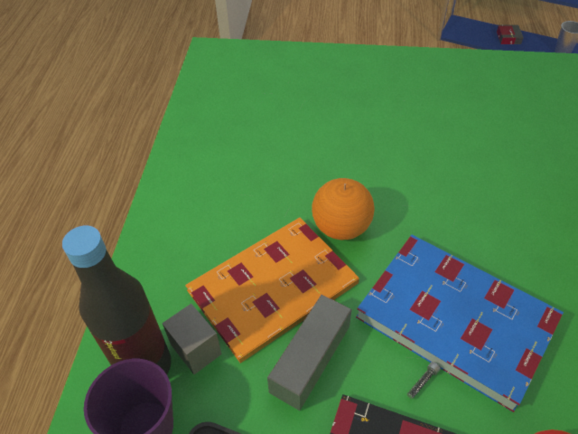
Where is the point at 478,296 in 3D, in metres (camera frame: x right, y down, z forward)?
(0.219, 0.092, 0.654)

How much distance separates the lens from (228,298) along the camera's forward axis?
66.8cm

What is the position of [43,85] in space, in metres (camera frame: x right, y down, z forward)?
(-0.854, -0.458, 1.965)

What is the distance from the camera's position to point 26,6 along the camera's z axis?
2.293m

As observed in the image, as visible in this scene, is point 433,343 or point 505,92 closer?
point 433,343

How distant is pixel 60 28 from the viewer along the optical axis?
2188mm

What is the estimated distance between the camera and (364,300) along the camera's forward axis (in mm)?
653

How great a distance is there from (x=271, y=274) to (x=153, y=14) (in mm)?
1849

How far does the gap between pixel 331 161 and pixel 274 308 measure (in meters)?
0.264

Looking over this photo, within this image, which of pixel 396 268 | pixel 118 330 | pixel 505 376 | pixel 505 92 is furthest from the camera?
pixel 505 92

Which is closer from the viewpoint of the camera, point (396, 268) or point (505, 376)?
point (505, 376)

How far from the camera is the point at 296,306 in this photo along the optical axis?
659 millimetres

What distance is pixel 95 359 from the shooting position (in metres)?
0.635

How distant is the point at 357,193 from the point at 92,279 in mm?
341

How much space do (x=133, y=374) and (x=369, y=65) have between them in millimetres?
652

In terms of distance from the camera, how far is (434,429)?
56.5cm

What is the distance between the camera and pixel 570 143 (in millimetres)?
839
